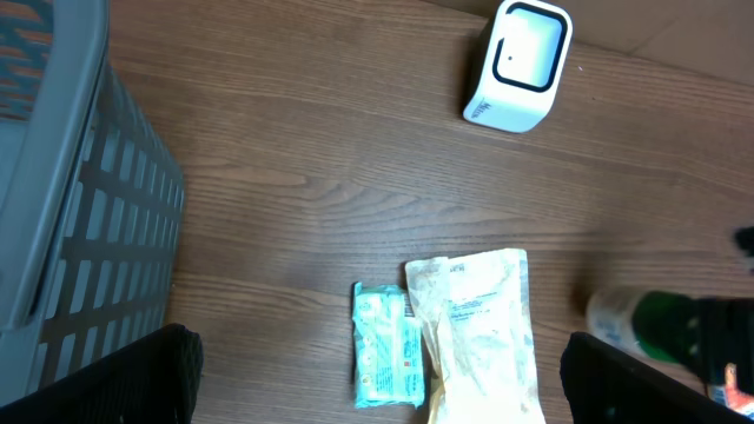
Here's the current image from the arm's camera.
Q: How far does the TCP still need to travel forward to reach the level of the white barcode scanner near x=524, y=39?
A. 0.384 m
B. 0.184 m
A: A. 0.384 m
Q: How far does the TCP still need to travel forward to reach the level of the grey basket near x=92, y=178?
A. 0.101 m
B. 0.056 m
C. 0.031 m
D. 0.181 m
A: A. 0.101 m
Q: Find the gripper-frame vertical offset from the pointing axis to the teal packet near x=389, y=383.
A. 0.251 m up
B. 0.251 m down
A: B. 0.251 m down
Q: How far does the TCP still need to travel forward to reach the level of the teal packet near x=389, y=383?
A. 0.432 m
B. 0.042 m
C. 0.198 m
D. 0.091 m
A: C. 0.198 m
